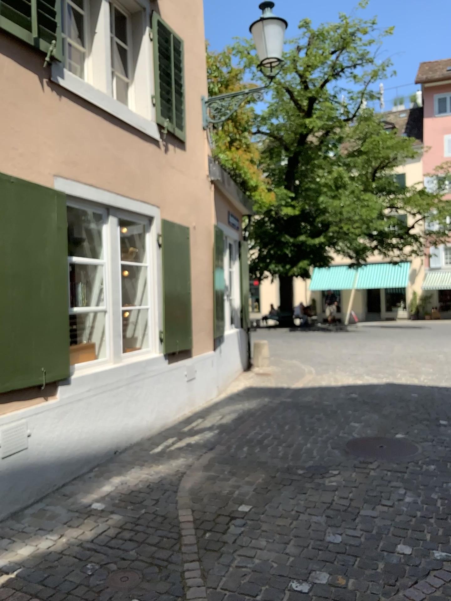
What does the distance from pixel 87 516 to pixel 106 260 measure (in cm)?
236

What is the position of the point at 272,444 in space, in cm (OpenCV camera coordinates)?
(44, 138, 481)

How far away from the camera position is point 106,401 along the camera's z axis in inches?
176

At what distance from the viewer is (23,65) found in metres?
3.65

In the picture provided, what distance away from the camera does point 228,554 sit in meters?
2.92

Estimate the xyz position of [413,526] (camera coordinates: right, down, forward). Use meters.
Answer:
(1.17, 1.42, 3.16)

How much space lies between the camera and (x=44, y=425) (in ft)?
12.2

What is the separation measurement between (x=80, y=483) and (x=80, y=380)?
0.80 metres

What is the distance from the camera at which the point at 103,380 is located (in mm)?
4355

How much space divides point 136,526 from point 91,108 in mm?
3433

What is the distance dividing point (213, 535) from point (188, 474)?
98 centimetres

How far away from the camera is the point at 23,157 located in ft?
11.9

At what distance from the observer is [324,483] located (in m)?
3.85

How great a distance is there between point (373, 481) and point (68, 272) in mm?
2938

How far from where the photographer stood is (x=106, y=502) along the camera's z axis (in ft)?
11.7

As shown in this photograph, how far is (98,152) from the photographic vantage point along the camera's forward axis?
4551 millimetres

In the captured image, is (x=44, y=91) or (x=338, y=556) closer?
(x=338, y=556)

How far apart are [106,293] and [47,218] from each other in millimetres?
1209

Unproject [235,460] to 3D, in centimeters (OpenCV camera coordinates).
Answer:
(7, 140, 439)
